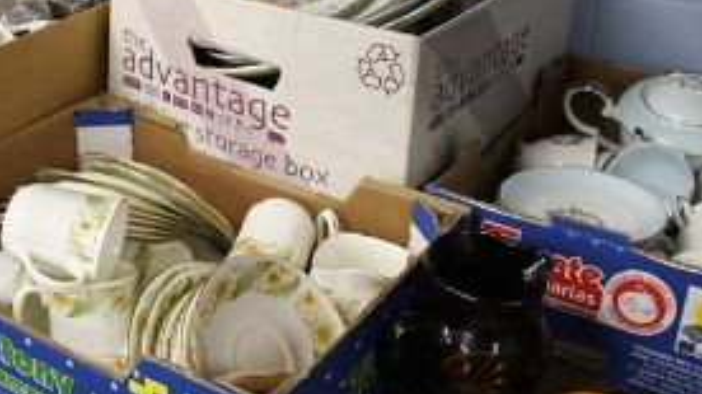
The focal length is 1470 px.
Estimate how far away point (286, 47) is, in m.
1.37
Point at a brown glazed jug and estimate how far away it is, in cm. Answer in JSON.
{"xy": [471, 341], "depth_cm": 120.9}
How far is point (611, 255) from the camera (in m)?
1.27
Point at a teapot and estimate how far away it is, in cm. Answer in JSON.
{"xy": [688, 118], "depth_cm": 145.9}
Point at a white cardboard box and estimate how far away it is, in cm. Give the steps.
Location: (324, 57)
Edge pixels: (110, 36), (537, 77)
Size in pixels = √((537 − 110)² + (77 − 36)²) = 429 px
Real size ≈ 41.1 cm
Distance = focal length × real size ÷ size in pixels = 1470 × 41.1 ÷ 429 = 140.8 cm
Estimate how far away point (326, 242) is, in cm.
135.8
